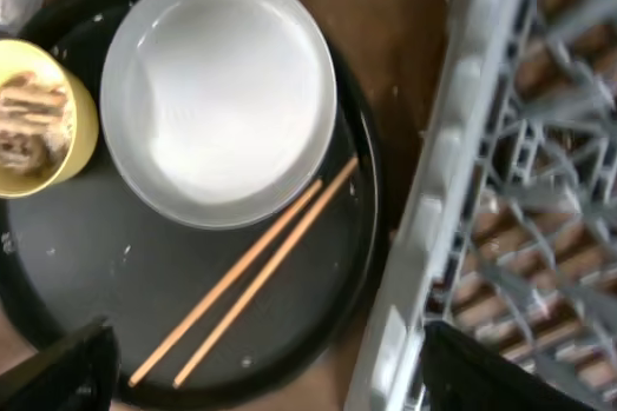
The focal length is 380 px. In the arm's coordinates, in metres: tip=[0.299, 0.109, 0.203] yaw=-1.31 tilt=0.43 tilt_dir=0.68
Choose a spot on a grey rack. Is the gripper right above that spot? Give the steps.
Grey rack: pixel (532, 164)
Where the gripper would land: (319, 233)
Error right in the picture: about 0.144 m
Error up in the picture: about 0.054 m
Picture right, in the arm's axes = (cos(yaw), sin(yaw)) = (cos(-1.31), sin(-1.31)) = (0.258, -0.966)
Picture up, in the arm's axes = (-sin(yaw), cos(yaw)) = (0.966, 0.258)
Move = error right * picture right + error up * picture up = 0.144 * (0.258, -0.966) + 0.054 * (0.966, 0.258) = (0.089, -0.125) m
Goal = tip + move = (0.299, 0.109) + (0.089, -0.125) = (0.388, -0.016) m
Distance to move = sqrt(0.089^2 + (-0.125)^2) = 0.153 m
Lined up (within 0.02 m)? 0.153 >= 0.02, so no
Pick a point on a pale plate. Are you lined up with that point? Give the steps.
Pale plate: pixel (220, 99)
Where the gripper would land: (319, 233)
Error right in the picture: about -0.077 m
Error up in the picture: about 0.106 m
Picture right, in the arm's axes = (cos(yaw), sin(yaw)) = (cos(-1.31), sin(-1.31)) = (0.258, -0.966)
Picture up, in the arm's axes = (-sin(yaw), cos(yaw)) = (0.966, 0.258)
Move = error right * picture right + error up * picture up = -0.077 * (0.258, -0.966) + 0.106 * (0.966, 0.258) = (0.083, 0.102) m
Goal = tip + move = (0.299, 0.109) + (0.083, 0.102) = (0.382, 0.211) m
Distance to move = sqrt(0.083^2 + 0.102^2) = 0.132 m
Lined up (within 0.02 m)? 0.132 >= 0.02, so no
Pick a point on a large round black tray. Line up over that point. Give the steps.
Large round black tray: pixel (73, 270)
Where the gripper would land: (319, 233)
Error right in the picture: about -0.221 m
Error up in the picture: about -0.039 m
Picture right, in the arm's axes = (cos(yaw), sin(yaw)) = (cos(-1.31), sin(-1.31)) = (0.258, -0.966)
Picture up, in the arm's axes = (-sin(yaw), cos(yaw)) = (0.966, 0.258)
Move = error right * picture right + error up * picture up = -0.221 * (0.258, -0.966) + (-0.039) * (0.966, 0.258) = (-0.095, 0.203) m
Goal = tip + move = (0.299, 0.109) + (-0.095, 0.203) = (0.204, 0.312) m
Distance to move = sqrt((-0.095)^2 + 0.203^2) = 0.224 m
Already lined up (within 0.02 m)? 0.224 >= 0.02, so no
